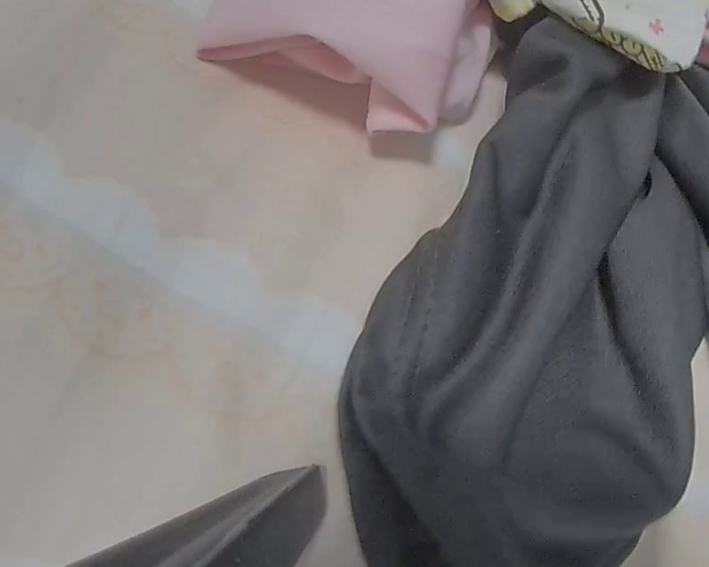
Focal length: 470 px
> whats closer to the camera pixel column 169, row 429 or pixel column 249, row 132
pixel column 169, row 429
> Compare pixel column 152, row 28 with pixel column 419, row 321: which one is closer to the camera?
pixel column 419, row 321
> Along the viewing direction, how far away is pixel column 437, row 315? Measure in inches. Leave out the unit.
4.3
> What's the camera depth reading for pixel column 166, row 303? Measure in inches. Leave out the unit.
4.3
> What depth does the camera see pixel column 265, row 188 at? Measure in inches. Leave out the unit.
5.0
> I'd like to know the distance between pixel column 249, row 132 and pixel column 152, row 28. Measure in inches. Leave out the unit.
1.9
